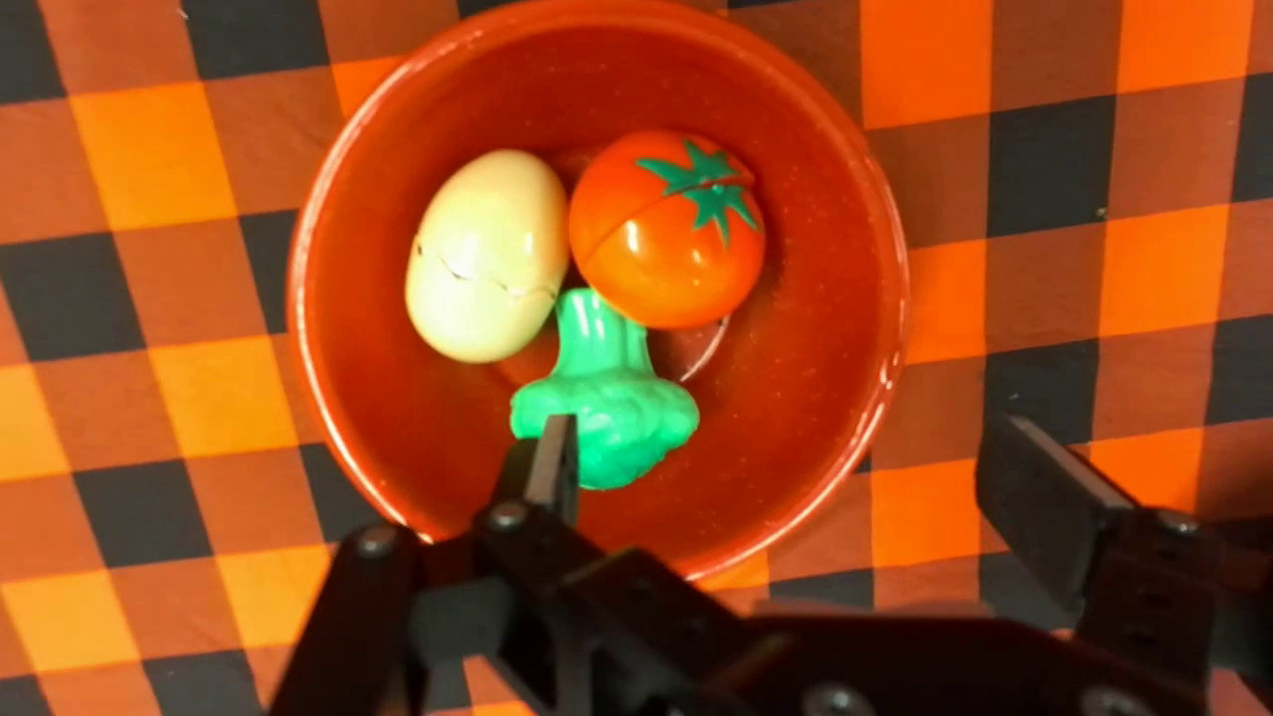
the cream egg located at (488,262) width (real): 43 millimeters
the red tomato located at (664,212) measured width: 54 millimeters
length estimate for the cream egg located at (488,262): 63 millimeters
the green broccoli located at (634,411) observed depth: 206 millimeters
